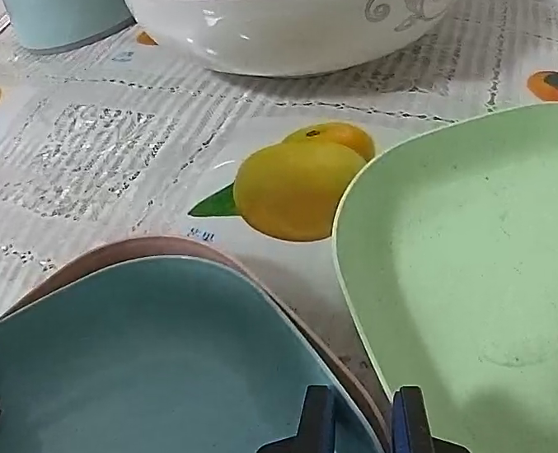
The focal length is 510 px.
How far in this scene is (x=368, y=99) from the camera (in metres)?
0.24

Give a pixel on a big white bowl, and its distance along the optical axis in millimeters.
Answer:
(303, 25), 196 millimeters

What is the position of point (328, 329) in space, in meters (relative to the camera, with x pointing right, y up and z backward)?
(0.017, -0.035, -0.170)

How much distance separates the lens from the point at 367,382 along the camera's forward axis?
0.15m

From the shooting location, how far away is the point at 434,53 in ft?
0.87

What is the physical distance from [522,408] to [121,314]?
13.3 cm

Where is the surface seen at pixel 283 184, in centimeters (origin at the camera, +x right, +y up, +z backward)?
(0.2, 1.7, -20.5)

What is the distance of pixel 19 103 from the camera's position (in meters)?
0.29

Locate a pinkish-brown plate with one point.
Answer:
(221,251)

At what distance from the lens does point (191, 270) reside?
153 mm

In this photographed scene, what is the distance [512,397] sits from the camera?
0.14 meters

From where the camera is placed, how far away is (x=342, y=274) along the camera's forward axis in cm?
14.9

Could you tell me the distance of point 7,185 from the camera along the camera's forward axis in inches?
9.54

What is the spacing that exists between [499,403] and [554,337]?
0.03m

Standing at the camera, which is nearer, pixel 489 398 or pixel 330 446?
pixel 330 446

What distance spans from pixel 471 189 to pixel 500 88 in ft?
0.27

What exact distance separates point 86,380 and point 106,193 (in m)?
0.10

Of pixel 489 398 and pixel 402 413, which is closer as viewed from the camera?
pixel 402 413

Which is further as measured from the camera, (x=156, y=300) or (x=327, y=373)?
(x=156, y=300)
